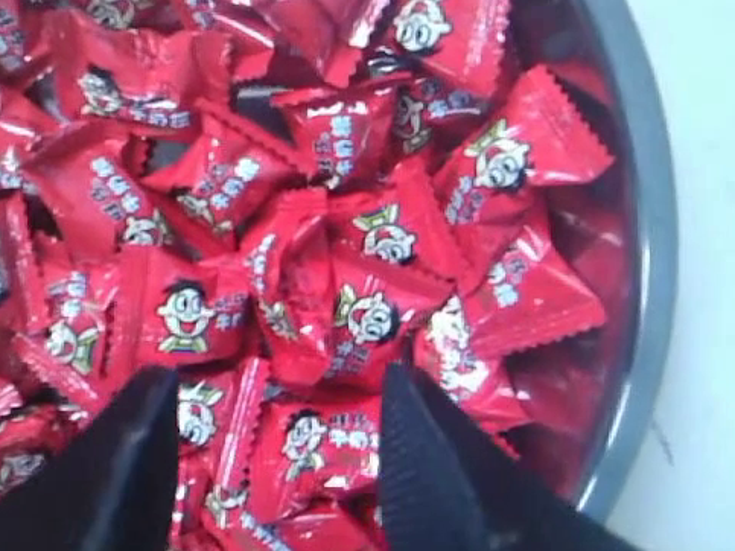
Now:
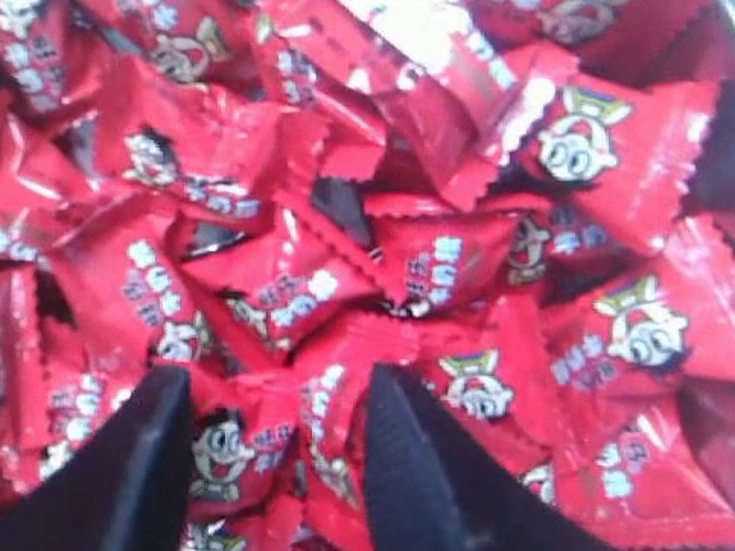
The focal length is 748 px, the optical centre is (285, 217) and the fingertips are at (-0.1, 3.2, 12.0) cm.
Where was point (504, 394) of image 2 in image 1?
[408, 239]
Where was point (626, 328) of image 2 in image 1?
[485, 162]
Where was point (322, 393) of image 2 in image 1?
[260, 256]
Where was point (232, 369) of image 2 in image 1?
[192, 256]
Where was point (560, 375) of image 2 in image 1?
[451, 217]
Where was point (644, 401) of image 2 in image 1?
[514, 221]
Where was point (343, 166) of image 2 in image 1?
[246, 71]
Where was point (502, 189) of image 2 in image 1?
[372, 68]
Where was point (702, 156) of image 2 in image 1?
[512, 10]
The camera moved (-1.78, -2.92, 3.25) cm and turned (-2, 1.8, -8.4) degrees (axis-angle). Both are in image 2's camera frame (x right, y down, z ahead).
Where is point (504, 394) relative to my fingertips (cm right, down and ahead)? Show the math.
Match in image 1: (408, 239)
Lens distortion: small
Without the rotation = (408, 239) rotated by (2, -1.8, 8.4) degrees = (381, 229)
Parallax in y = 229 - 394 = -165 px
Pixels from centre = 229 - 217 = 12 px
Depth = (focal length * move down - pixels from centre * move ahead) / parallax = (748 * (-2.92) - 12 * 3.25) / (-165) = (-2184.16 - 39) / (-165) = -2223.16 / (-165) = 13.5 cm
Right of the camera = (x - centre x) * depth / focal length = (504 - 285) * 13.5 / 748 = 4.0 cm
Down from the camera = (y - centre y) * depth / focal length = (394 - 217) * 13.5 / 748 = 3.2 cm
Offset = (right, down, depth) - fingertips = (4.0, 3.2, 13.5) - (-0.1, 3.2, 12.0) = (4.1, 0.0, 1.5) cm
Would the fingertips close on that exact spot? maybe
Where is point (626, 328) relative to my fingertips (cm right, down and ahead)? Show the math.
Match in image 1: (485, 162)
Lens distortion: small
Without the rotation = (485, 162) rotated by (2, -1.8, 8.4) degrees = (468, 164)
Parallax in y = 164 - 328 = -164 px
Pixels from centre = 164 - 217 = -53 px
Depth = (focal length * move down - pixels from centre * move ahead) / parallax = (748 * (-2.92) - (-53) * 3.25) / (-164) = (-2184.16 - (-172.25)) / (-164) = -2011.91 / (-164) = 12.3 cm
Right of the camera = (x - centre x) * depth / focal length = (626 - 285) * 12.3 / 748 = 5.6 cm
Down from the camera = (y - centre y) * depth / focal length = (328 - 217) * 12.3 / 748 = 1.8 cm
Offset = (right, down, depth) - fingertips = (5.6, 1.8, 12.3) - (-0.1, 3.2, 12.0) = (5.7, -1.4, 0.3) cm
Would the fingertips close on that exact spot? no
